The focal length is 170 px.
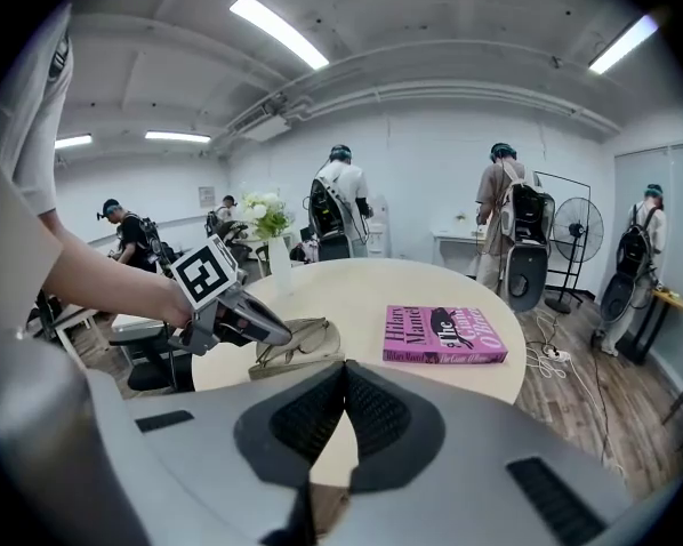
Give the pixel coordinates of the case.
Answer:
[282, 359]

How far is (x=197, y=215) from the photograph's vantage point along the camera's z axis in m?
3.448

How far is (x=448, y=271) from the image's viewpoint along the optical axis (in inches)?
29.18

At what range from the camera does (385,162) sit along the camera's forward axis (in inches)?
93.80

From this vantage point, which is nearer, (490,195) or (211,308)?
(211,308)

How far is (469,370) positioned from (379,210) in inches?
102.09

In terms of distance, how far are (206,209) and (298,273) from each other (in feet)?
14.993

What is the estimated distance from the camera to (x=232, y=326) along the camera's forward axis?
0.682 feet

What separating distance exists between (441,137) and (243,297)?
10.052 feet

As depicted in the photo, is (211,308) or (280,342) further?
(280,342)

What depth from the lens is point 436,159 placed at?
6.738 feet

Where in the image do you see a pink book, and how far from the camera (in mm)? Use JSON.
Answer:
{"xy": [442, 334], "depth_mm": 315}

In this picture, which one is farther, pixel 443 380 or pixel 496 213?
pixel 496 213

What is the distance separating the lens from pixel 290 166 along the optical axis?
3080 millimetres

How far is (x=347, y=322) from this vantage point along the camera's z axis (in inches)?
17.26

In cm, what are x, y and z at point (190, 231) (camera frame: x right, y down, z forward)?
(-365.3, -101.4, 335.2)

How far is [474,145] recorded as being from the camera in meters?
1.746

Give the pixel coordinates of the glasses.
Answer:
(299, 336)

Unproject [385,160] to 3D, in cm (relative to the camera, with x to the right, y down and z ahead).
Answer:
(67.5, -176.3, 236.9)

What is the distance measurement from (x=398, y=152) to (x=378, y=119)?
663 mm
